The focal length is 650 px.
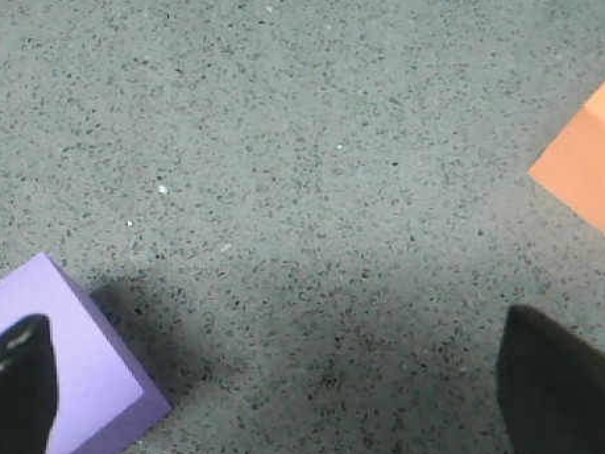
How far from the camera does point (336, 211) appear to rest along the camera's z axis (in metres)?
0.291

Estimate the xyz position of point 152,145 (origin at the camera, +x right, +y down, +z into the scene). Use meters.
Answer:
(-0.070, -0.038, 0.297)

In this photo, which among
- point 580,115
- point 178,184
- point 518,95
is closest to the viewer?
point 580,115

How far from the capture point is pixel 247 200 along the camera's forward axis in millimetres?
290

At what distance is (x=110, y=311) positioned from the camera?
27.1cm

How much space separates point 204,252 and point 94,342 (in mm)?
82

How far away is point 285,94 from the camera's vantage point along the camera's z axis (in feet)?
1.015

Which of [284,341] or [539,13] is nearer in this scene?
[284,341]

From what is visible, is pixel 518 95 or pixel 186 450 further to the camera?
pixel 518 95

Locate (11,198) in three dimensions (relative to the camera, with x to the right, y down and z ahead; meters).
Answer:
(-0.129, -0.013, 0.285)

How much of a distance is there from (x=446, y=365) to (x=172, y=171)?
0.473ft

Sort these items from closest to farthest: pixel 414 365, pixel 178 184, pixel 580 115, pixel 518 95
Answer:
pixel 580 115 < pixel 414 365 < pixel 178 184 < pixel 518 95

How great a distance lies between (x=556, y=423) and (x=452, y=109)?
235 mm

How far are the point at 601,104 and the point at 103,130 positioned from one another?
0.211m

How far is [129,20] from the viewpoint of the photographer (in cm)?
31.9

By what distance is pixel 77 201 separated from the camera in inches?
11.24

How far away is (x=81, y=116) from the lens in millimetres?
300

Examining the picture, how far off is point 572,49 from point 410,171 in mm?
109

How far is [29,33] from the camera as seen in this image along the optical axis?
0.314 metres

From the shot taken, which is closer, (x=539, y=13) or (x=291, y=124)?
(x=291, y=124)

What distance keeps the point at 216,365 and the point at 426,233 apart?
0.106 meters

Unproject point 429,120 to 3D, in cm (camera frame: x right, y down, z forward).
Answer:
(6.0, -5.1, 30.9)

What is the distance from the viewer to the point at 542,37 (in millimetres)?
328
